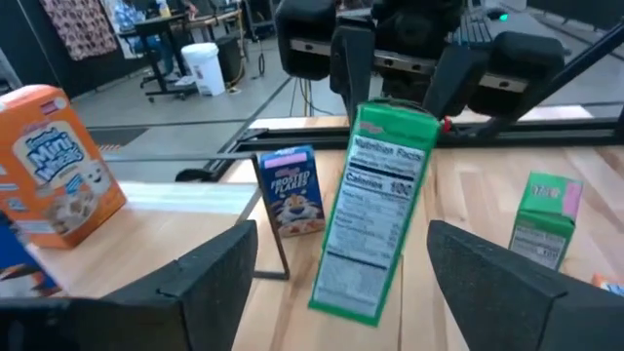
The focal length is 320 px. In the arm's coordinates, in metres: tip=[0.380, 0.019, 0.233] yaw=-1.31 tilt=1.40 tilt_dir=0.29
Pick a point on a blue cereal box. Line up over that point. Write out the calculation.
Blue cereal box: at (287, 165)
Going straight down, the gripper lands: below the picture
Offset right in the picture ≈ -0.061 m
Offset up in the picture ≈ 0.272 m
Picture right, in the arm's axes = (cos(yaw), sin(yaw)) = (cos(-1.31), sin(-1.31)) = (0.258, -0.966)
Picture up, in the arm's axes = (-sin(yaw), cos(yaw)) = (0.966, 0.258)
Move = offset right × picture right + offset up × picture up = -0.061 × (0.258, -0.966) + 0.272 × (0.966, 0.258) = (0.247, 0.129) m
Goal = tip + move = (0.380, 0.019) + (0.247, 0.129) = (0.627, 0.148) m
Length of the move = √(0.247² + 0.129²) = 0.279 m
Already lined up (within 0.02 m)? 0.279 ≥ 0.02, so no
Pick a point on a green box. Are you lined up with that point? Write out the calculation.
Green box: at (544, 224)
Going straight down, the gripper lands: below the picture
Offset right in the picture ≈ 0.169 m
Offset up in the picture ≈ 0.125 m
Picture right, in the arm's axes = (cos(yaw), sin(yaw)) = (cos(-1.31), sin(-1.31)) = (0.258, -0.966)
Picture up, in the arm's axes = (-sin(yaw), cos(yaw)) = (0.966, 0.258)
Move = offset right × picture right + offset up × picture up = 0.169 × (0.258, -0.966) + 0.125 × (0.966, 0.258) = (0.164, -0.131) m
Goal = tip + move = (0.380, 0.019) + (0.164, -0.131) = (0.544, -0.112) m
Length of the move = √(0.164² + (-0.131)²) = 0.210 m
Lined up (within 0.02 m)? 0.210 ≥ 0.02, so no
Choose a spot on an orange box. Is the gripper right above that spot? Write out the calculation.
Orange box: at (61, 195)
Going straight down, the gripper lands: below the picture
Offset right in the picture ≈ -0.235 m
Offset up in the picture ≈ 0.137 m
Picture right, in the arm's axes = (cos(yaw), sin(yaw)) = (cos(-1.31), sin(-1.31)) = (0.258, -0.966)
Picture up, in the arm's axes = (-sin(yaw), cos(yaw)) = (0.966, 0.258)
Move = offset right × picture right + offset up × picture up = -0.235 × (0.258, -0.966) + 0.137 × (0.966, 0.258) = (0.072, 0.262) m
Goal = tip + move = (0.380, 0.019) + (0.072, 0.262) = (0.452, 0.281) m
Length of the move = √(0.072² + 0.262²) = 0.272 m
Lined up (within 0.02 m)? 0.272 ≥ 0.02, so no
